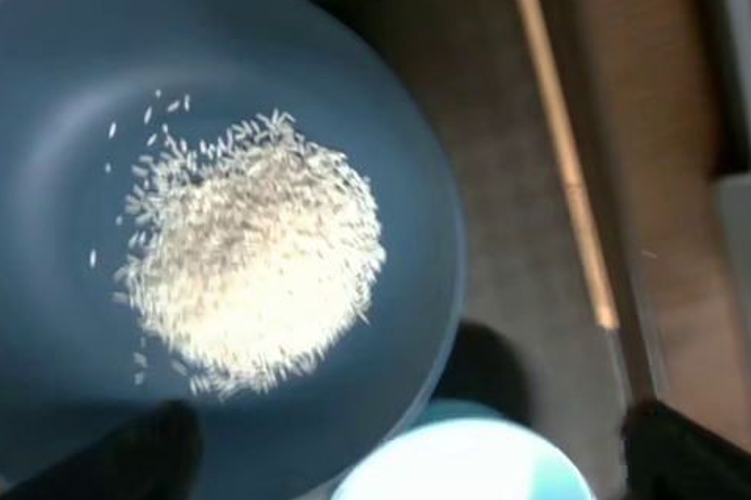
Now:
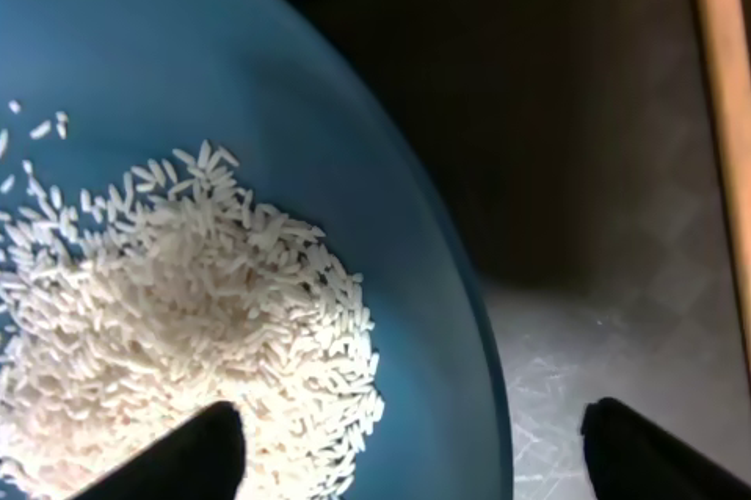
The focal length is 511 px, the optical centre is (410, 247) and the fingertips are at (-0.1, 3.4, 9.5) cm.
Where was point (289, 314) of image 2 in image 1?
[330, 200]
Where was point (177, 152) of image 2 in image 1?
[259, 115]
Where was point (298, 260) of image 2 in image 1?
[332, 172]
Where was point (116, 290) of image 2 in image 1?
[226, 195]
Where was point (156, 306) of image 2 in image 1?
[256, 200]
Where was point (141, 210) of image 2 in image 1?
[238, 149]
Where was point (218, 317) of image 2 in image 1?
[295, 202]
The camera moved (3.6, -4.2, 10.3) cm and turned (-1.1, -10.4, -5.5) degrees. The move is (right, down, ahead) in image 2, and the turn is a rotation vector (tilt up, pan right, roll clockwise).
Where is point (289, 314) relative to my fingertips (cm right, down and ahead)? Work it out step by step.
Match in image 1: (330, 200)
Lens distortion: small
Corrected for the turn = (330, 200) rotated by (1.1, 10.4, 5.5) degrees = (428, 188)
Parallax in x = 428 − 289 = 139 px
Pixels from centre = 428 − 410 = 18 px
Depth = (focal length × move right − pixels from centre × move ahead) ÷ parallax = (511 × 3.6 − 18 × 10.3) ÷ 139 = (1839.6 − 185.4) ÷ 139 = 1654.2 ÷ 139 = 11.9 cm
Right of the camera = (x − centre x) × depth ÷ focal length = (289 − 410) × 11.9 ÷ 511 = -2.8 cm
Down from the camera = (y − centre y) × depth ÷ focal length = (314 − 247) × 11.9 ÷ 511 = 1.6 cm
From the fingertips = (right, down, depth) − fingertips = (-2.8, 1.6, 11.9) − (-0.1, 3.4, 9.5) = (-2.7, -1.8, 2.4) cm
Would closing now pinch that exact spot? no
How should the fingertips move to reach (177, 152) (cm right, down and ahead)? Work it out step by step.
Match in image 1: (259, 115)
Lens distortion: small
Corrected for the turn = (259, 115) rotated by (1.1, 10.4, 5.5) degrees = (368, 100)
Parallax in x = 368 − 177 = 191 px
Pixels from centre = 368 − 410 = -42 px
Depth = (focal length × move right − pixels from centre × move ahead) ÷ parallax = (511 × 3.6 − (-42) × 10.3) ÷ 191 = (1839.6 − (-432.6)) ÷ 191 = 2272.2 ÷ 191 = 11.9 cm
Right of the camera = (x − centre x) × depth ÷ focal length = (177 − 410) × 11.9 ÷ 511 = -5.4 cm
Down from the camera = (y − centre y) × depth ÷ focal length = (152 − 247) × 11.9 ÷ 511 = -2.2 cm
From the fingertips = (right, down, depth) − fingertips = (-5.4, -2.2, 11.9) − (-0.1, 3.4, 9.5) = (-5.3, -5.6, 2.4) cm
Would closing now pinch that exact spot? no
